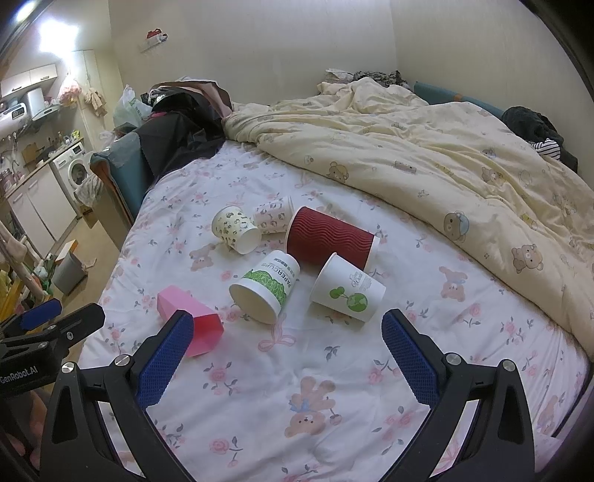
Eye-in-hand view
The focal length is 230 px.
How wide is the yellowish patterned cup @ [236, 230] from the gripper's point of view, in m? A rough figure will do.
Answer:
0.06 metres
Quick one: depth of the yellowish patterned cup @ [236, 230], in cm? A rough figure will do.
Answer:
37 centimetres
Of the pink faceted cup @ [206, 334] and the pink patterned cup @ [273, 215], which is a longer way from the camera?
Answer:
The pink patterned cup
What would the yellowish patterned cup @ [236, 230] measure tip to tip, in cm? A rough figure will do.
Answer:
9 centimetres
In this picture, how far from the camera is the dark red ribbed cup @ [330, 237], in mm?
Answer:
318 millimetres
